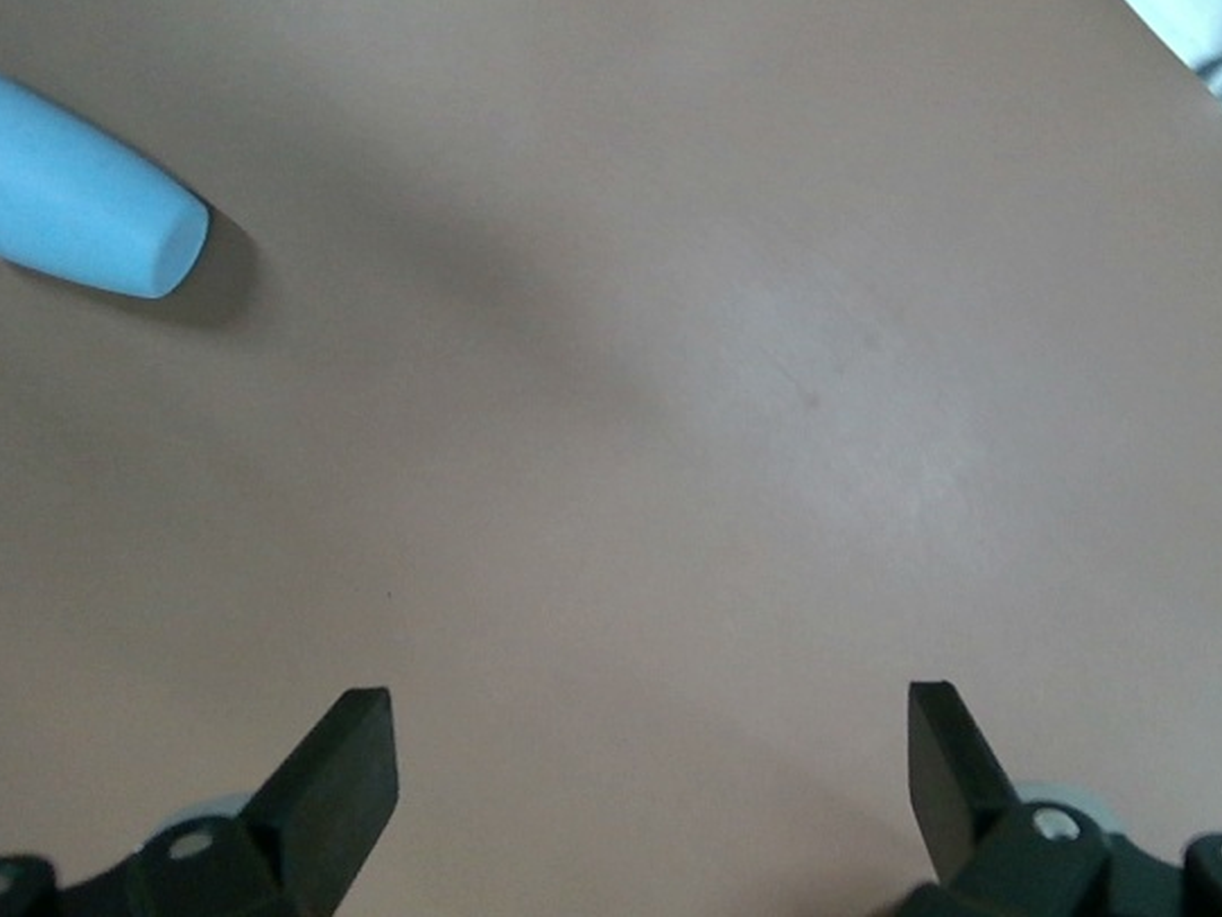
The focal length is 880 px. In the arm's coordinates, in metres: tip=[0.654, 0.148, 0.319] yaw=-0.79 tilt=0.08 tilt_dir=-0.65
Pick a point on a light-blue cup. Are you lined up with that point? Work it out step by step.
Light-blue cup: pixel (80, 211)
Going straight down, the gripper lands at: (641, 426)
Gap right in the image ≈ -0.251 m
Gap up in the image ≈ 0.115 m
Image right, in the arm's axes = (cos(yaw), sin(yaw)) = (cos(-0.79), sin(-0.79)) = (0.704, -0.710)
Image up, in the arm's axes = (-sin(yaw), cos(yaw)) = (0.710, 0.704)
Move = gap right × image right + gap up × image up = -0.251 × (0.704, -0.710) + 0.115 × (0.710, 0.704) = (-0.095, 0.259) m
New position = tip + move = (0.654, 0.148) + (-0.095, 0.259) = (0.559, 0.407) m
Length of the move = √((-0.095)² + 0.259²) = 0.276 m
Lined up (within 0.02 m)? 0.276 ≥ 0.02, so no
